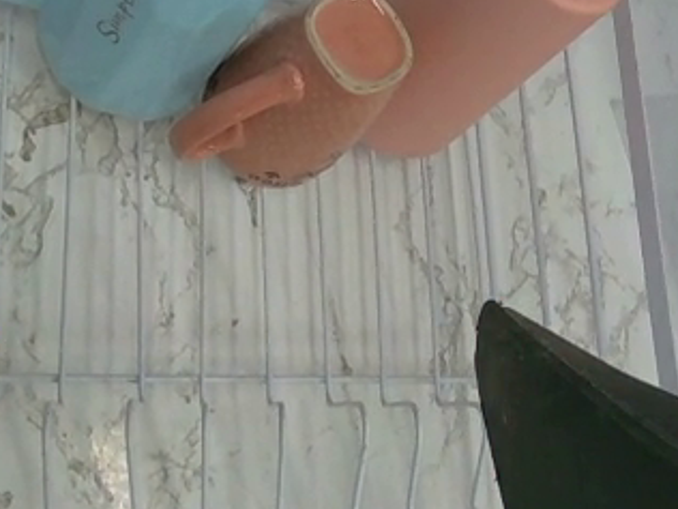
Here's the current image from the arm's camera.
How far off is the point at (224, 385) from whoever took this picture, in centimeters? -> 38.2 centimeters.
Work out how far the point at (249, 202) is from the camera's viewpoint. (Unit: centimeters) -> That's 40.8 centimeters.
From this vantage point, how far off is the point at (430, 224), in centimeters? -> The point at (430, 224) sits about 46.0 centimeters away.
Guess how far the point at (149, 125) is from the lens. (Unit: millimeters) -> It's roughly 389 millimeters from the lens.
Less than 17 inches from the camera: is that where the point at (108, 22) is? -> yes
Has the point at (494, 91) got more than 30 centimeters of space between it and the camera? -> yes
